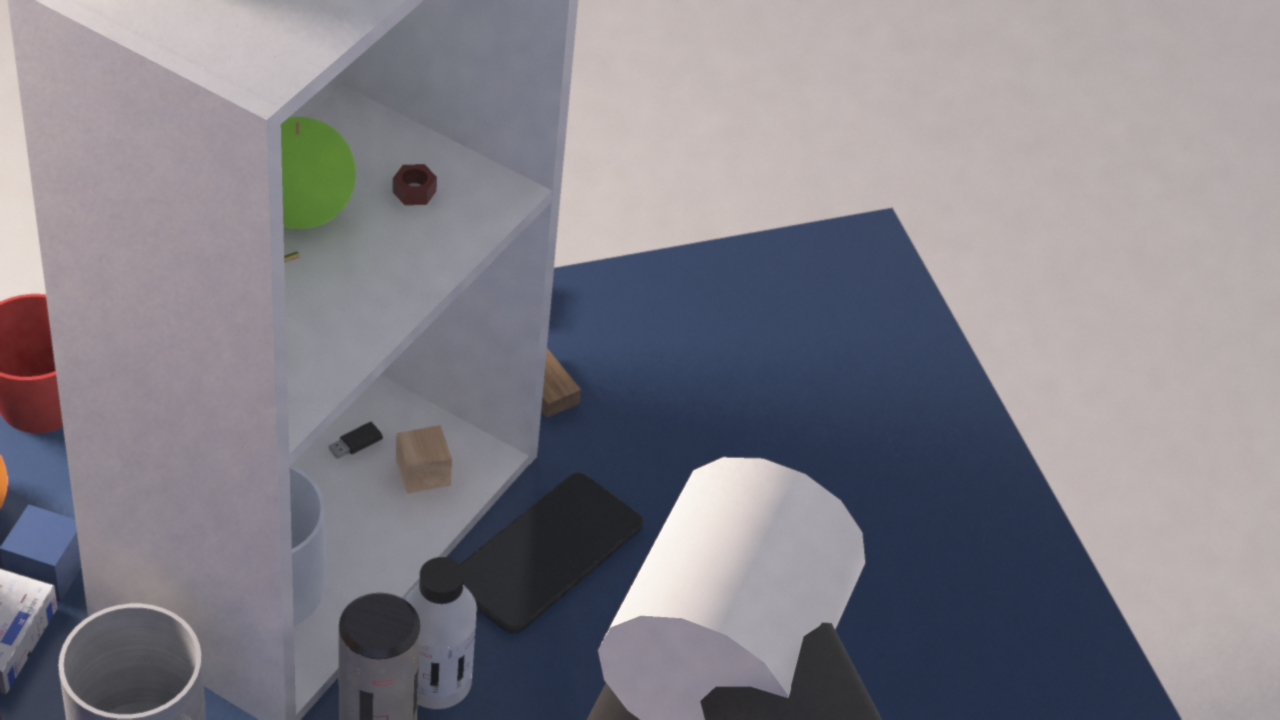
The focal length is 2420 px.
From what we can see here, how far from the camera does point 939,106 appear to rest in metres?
3.170

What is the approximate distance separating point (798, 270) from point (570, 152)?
1.064 metres

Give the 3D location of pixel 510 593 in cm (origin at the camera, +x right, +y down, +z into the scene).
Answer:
(-9.4, 17.0, 176.1)

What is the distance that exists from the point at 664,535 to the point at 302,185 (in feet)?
1.525

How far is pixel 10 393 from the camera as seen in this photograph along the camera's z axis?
5.862ft

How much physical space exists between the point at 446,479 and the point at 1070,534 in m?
0.479

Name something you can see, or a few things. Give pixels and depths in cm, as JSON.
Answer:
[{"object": "bottle", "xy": [444, 633], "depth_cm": 163.4}]

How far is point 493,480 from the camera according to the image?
71.91 inches

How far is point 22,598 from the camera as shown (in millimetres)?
1695

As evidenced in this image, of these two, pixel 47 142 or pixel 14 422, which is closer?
pixel 47 142

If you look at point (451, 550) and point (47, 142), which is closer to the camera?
point (47, 142)

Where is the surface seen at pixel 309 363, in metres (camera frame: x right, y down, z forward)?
(-0.207, 0.002, 1.515)

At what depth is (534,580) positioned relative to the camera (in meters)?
1.771

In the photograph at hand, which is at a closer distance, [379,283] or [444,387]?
[379,283]

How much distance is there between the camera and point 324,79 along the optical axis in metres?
1.287

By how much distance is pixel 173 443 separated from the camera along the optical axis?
150.8 centimetres

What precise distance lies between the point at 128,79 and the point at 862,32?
206.4 cm

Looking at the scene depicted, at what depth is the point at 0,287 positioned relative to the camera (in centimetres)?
280.6
